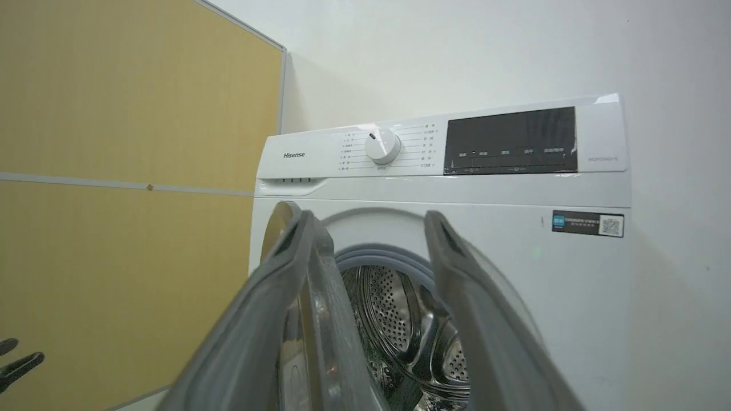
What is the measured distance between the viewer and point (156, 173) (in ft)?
2.860

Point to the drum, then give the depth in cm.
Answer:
[394,309], 46.3 cm

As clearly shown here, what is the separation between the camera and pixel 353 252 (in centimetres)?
48.5

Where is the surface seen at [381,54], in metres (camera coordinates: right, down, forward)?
(0.060, -0.516, 0.963)

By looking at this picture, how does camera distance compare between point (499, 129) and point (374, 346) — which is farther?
point (374, 346)

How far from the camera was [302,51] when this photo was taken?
114.9 centimetres

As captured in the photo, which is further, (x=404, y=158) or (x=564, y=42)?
(x=564, y=42)

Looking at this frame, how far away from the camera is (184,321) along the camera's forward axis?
3.186 feet

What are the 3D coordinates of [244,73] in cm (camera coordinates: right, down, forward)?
(-46.1, -50.5, 107.5)

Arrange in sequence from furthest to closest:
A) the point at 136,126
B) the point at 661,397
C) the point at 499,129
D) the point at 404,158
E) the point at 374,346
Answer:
the point at 136,126 > the point at 661,397 > the point at 374,346 > the point at 404,158 > the point at 499,129

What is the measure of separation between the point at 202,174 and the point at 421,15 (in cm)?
91.4

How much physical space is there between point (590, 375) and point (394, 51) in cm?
96.5

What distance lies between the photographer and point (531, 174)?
0.336 metres

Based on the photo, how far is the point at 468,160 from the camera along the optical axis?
37.9 cm

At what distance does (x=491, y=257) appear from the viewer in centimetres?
35.0

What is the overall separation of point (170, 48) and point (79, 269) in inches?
27.88

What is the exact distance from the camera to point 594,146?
12.09 inches

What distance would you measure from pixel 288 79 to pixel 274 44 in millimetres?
153
